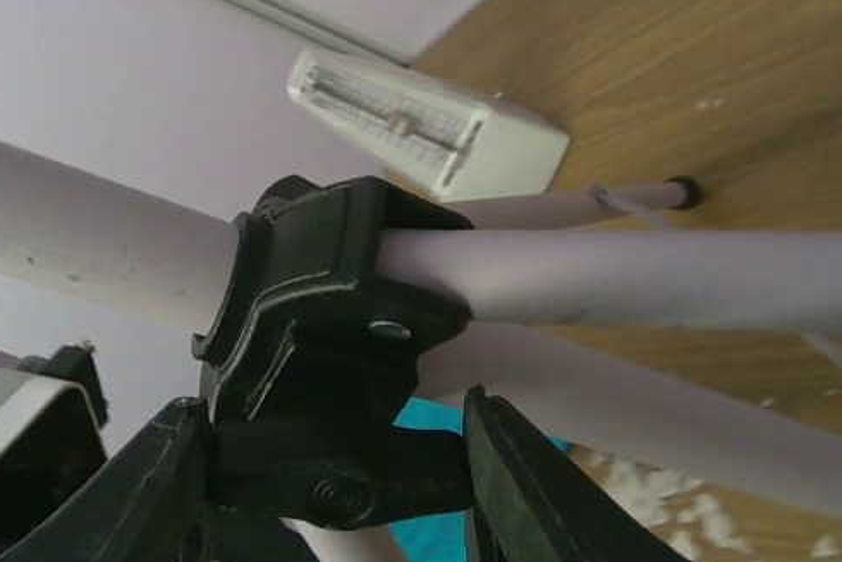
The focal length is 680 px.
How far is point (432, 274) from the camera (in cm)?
10.0
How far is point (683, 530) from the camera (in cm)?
30.9
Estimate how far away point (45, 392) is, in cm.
13.8
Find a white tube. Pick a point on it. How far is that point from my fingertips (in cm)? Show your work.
Where the fingertips would meet: pixel (339, 436), depth ≈ 9.6 cm
White tube: pixel (591, 399), depth ≈ 13.3 cm
Ahead = object depth - fingertip depth = 13.3 - 9.6 = 3.7 cm
Right of the fingertips ≈ 5.0 cm
Down from the fingertips ≈ 0.6 cm
Distance = sqrt(ahead^2 + right^2 + down^2) = sqrt(3.7^2 + 5.0^2 + 0.6^2) = 6.2 cm
